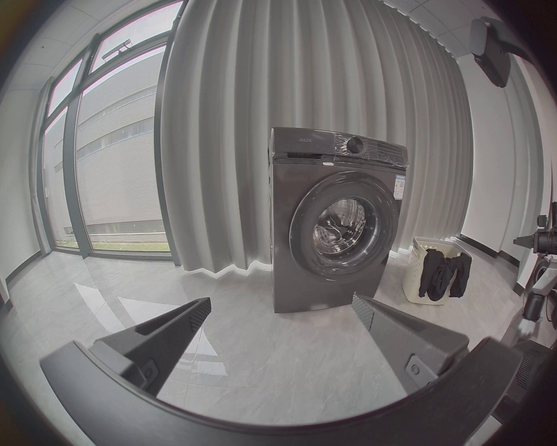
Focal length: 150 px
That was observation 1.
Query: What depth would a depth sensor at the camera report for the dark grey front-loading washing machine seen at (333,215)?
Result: Around 64.2 centimetres.
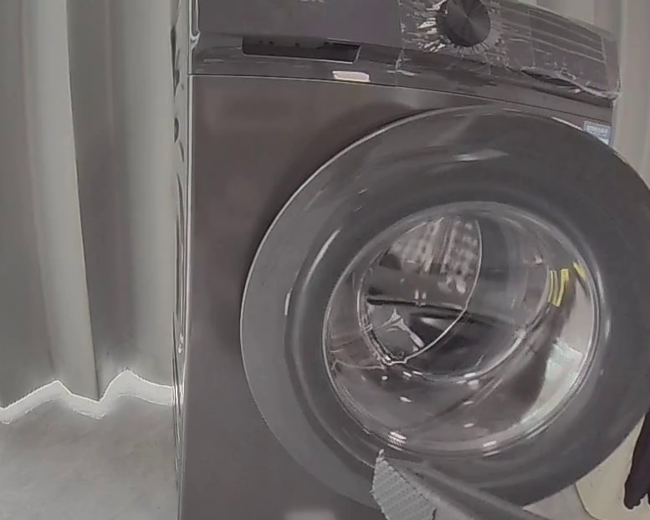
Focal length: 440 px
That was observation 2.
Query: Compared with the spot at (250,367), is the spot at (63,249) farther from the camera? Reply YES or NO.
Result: YES
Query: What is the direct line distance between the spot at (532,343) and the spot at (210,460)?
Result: I get 50.9 centimetres.
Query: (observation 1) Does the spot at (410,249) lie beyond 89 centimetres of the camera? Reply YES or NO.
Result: YES
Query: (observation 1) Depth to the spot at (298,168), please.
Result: I'd say 49.1 centimetres.
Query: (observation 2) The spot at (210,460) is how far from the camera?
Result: Maybe 55.9 centimetres.
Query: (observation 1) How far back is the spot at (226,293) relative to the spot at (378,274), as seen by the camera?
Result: Roughly 17.4 centimetres.
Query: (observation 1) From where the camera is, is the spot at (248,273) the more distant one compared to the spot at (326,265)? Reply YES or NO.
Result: YES
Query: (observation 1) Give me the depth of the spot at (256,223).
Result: 100.5 centimetres or so.
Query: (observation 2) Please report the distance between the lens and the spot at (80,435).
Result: Estimated at 80.3 centimetres.
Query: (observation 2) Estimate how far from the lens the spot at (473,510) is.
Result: I'd say 8.0 centimetres.
